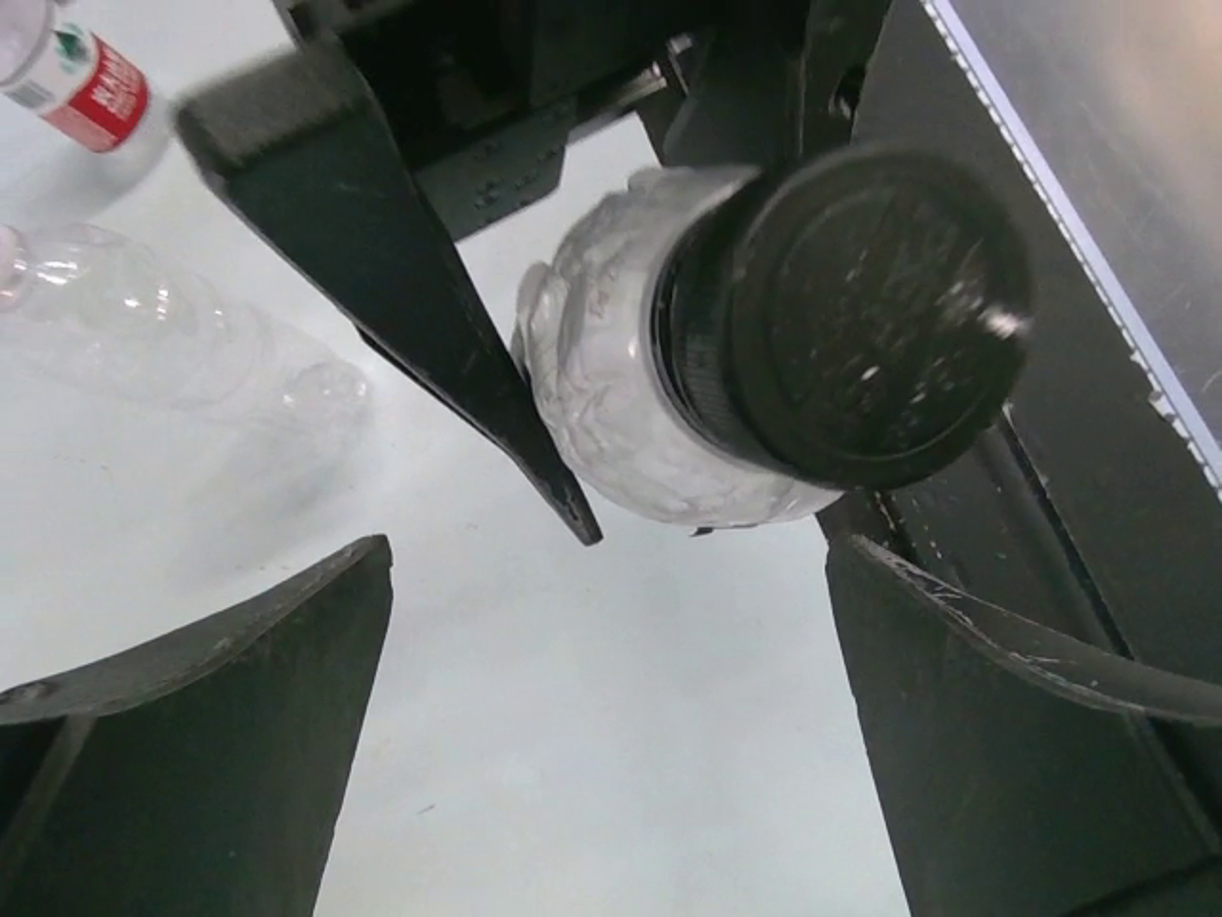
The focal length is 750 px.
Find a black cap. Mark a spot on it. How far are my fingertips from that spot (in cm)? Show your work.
Where the fingertips would meet: pixel (608, 552), depth ≈ 14.9 cm
Black cap: pixel (842, 316), depth ≈ 6.6 cm
Forward = object depth - fingertip depth = 6.6 - 14.9 = -8.3 cm
Right of the fingertips ≈ 2.2 cm
Down from the fingertips ≈ -3.1 cm
Straight-line distance = √(forward² + right² + down²) = √((-8.3)² + 2.2² + (-3.1)²) = 9.1 cm
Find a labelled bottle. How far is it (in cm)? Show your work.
Location: (62, 71)
Opposite edges: (48, 122), (105, 44)
Span in pixels = √((105 - 48)² + (122 - 44)²) = 97 px
Physical span ≈ 6.0 cm
Depth = focal length × physical span / span in pixels = 750 × 6.0 / 97 = 46.4 cm
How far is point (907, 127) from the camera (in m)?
0.362
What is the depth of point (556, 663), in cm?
37.1
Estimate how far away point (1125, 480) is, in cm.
31.1
